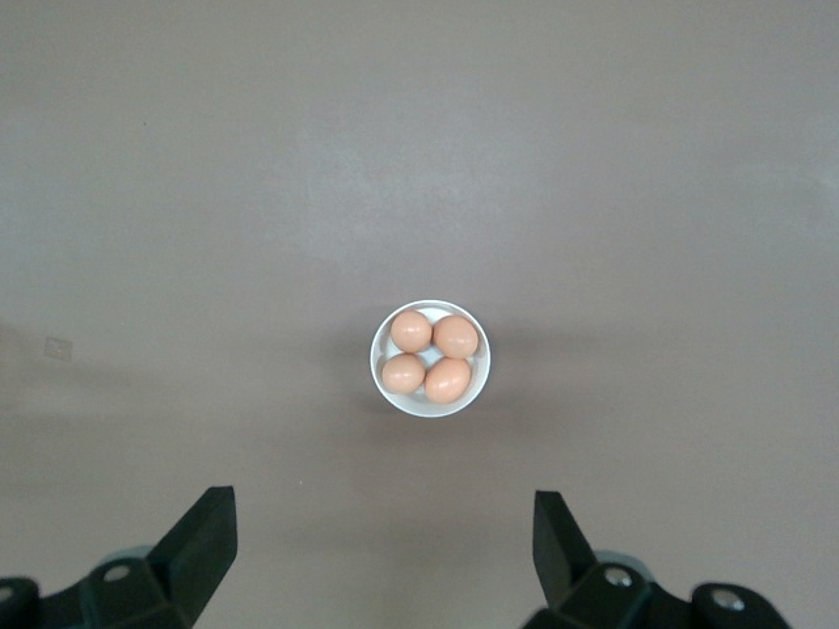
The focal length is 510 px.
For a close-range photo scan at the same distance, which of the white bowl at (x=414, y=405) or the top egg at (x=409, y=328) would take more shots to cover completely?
the white bowl
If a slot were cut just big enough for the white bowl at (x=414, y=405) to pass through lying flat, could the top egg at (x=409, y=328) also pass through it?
yes
